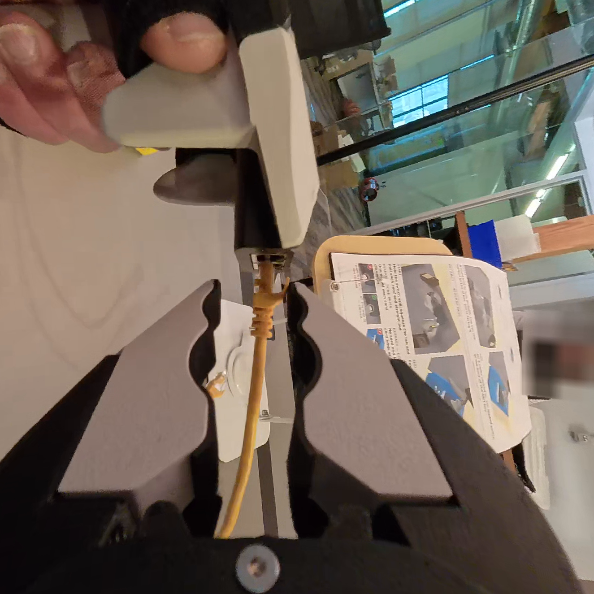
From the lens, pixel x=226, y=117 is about 10.4 cm away.
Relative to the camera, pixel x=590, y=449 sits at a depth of 388.2 cm.
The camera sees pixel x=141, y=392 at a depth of 7.7 cm.
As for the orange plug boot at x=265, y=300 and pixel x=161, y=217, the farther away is pixel x=161, y=217.
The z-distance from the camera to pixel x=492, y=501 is 6.5 cm.
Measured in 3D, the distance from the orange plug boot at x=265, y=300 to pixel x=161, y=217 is 35.0 cm.
